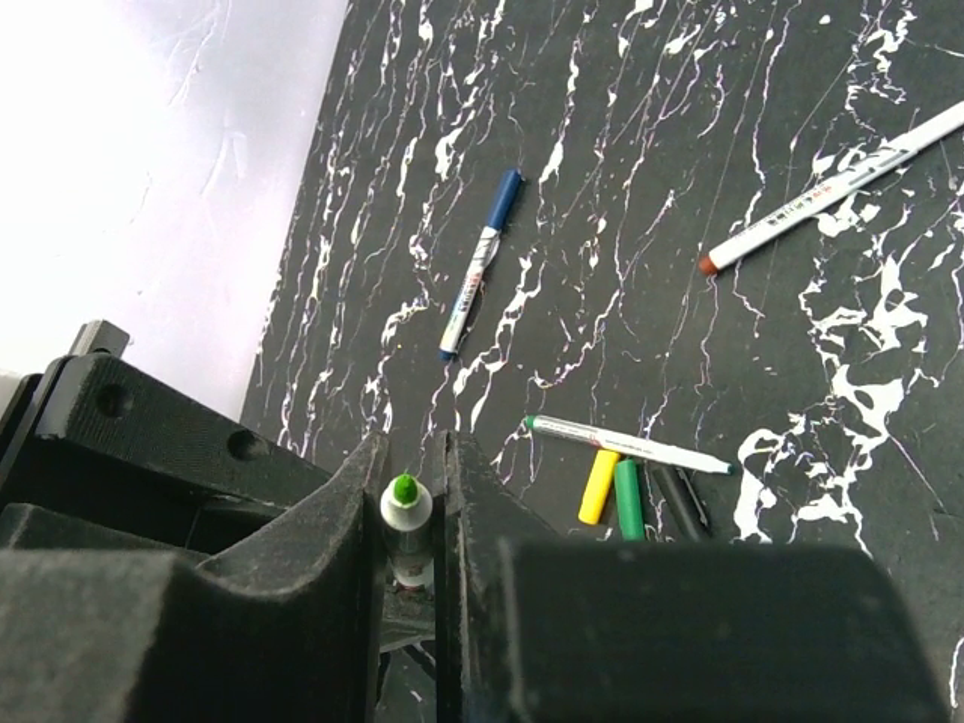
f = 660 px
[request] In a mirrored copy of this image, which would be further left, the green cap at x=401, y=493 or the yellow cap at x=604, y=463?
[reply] the yellow cap
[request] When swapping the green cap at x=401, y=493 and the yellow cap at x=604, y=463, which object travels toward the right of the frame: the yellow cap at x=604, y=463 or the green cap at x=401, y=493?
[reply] the green cap
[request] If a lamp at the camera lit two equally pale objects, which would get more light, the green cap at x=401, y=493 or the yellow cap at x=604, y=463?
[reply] the green cap
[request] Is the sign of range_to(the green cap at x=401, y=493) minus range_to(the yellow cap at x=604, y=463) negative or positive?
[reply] negative
